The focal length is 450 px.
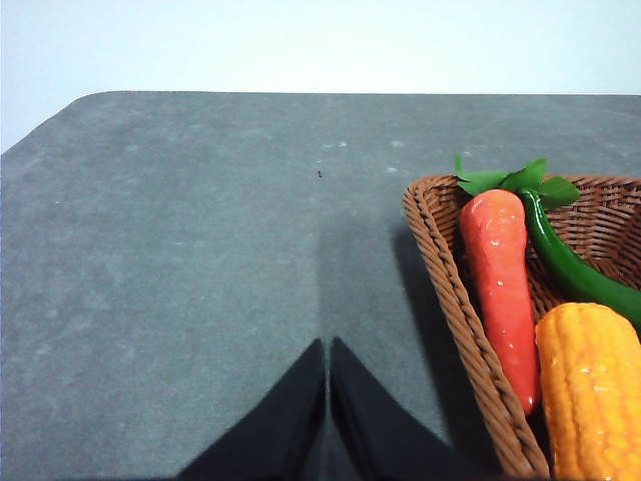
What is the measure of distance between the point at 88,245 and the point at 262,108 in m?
0.363

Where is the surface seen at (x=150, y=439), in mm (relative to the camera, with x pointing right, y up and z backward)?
(-91, -99, -227)

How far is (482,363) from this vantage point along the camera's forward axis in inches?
7.37

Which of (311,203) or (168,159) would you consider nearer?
(311,203)

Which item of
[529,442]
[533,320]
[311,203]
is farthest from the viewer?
[311,203]

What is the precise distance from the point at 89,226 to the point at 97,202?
0.043 meters

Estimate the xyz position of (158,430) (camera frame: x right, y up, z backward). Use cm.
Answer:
(-8.8, -9.6, -23.2)

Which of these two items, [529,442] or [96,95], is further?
[96,95]

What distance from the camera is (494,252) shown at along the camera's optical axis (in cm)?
27.1

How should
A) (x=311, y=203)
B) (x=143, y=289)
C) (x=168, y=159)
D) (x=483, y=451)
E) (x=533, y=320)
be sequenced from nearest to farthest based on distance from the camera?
(x=483, y=451) → (x=533, y=320) → (x=143, y=289) → (x=311, y=203) → (x=168, y=159)

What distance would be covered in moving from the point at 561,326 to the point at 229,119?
20.06 inches

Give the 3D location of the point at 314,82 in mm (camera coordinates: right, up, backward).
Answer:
(-28, 244, -706)

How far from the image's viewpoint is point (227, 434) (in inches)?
3.10

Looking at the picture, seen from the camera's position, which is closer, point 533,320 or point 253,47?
point 533,320

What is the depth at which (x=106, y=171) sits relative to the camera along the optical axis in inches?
18.51

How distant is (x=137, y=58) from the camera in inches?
26.37

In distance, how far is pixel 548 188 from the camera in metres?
0.320

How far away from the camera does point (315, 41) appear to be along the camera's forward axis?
671 millimetres

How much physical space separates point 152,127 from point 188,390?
0.428m

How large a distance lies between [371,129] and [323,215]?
0.226m

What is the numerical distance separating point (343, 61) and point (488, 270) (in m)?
0.518

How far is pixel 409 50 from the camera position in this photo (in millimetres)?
687

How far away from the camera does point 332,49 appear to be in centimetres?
68.0
